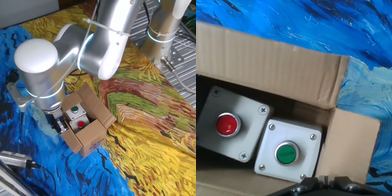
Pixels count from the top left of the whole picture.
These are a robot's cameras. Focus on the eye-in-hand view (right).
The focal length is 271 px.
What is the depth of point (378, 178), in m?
0.415
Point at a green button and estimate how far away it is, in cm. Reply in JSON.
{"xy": [285, 153], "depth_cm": 32.8}
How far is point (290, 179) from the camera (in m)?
0.343
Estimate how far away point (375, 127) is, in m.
0.269
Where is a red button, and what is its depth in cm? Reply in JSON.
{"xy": [227, 125], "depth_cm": 31.5}
